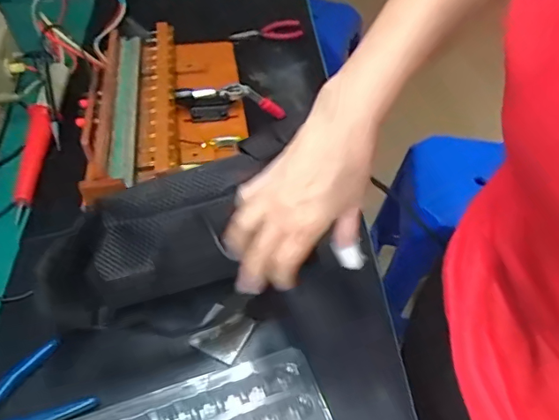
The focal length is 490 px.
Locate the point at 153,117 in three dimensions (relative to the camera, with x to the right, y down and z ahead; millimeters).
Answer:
(-158, -116, 614)

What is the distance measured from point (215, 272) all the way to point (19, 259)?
9.33 inches

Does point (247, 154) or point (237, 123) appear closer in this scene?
point (247, 154)

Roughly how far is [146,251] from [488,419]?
1.048ft

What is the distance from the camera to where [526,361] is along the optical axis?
0.292 meters

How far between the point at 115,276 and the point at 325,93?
0.271 m

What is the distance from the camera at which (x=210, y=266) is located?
49.7cm

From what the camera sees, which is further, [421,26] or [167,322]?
[167,322]

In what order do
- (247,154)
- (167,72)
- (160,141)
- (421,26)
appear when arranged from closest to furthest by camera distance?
(421,26) → (247,154) → (160,141) → (167,72)

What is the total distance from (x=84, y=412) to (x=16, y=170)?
1.144 feet

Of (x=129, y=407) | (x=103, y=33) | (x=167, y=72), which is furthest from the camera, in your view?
(x=103, y=33)

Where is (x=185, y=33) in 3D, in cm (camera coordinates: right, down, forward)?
(-18.9, -35.6, 98.5)

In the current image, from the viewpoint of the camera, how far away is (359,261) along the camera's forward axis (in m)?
0.392

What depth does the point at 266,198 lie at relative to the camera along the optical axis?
0.375 m

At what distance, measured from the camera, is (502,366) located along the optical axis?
1.032ft

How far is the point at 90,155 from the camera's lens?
0.601 metres

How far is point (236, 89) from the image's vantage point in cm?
66.0

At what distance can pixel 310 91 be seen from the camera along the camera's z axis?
766 millimetres

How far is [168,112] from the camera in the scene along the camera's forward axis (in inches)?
24.61

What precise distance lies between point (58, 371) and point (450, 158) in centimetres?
77.1

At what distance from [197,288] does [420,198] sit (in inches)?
21.07

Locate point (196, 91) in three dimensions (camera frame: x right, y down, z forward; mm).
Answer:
(-112, -159, 655)

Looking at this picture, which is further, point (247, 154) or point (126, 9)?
point (126, 9)
